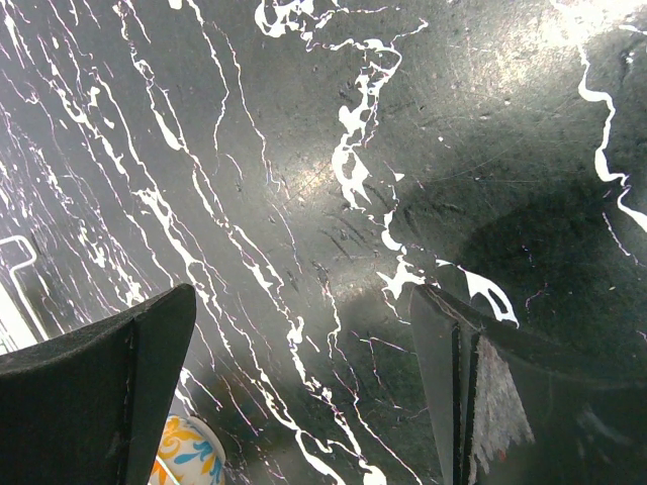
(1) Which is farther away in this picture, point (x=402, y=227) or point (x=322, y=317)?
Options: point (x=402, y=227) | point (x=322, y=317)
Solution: point (x=322, y=317)
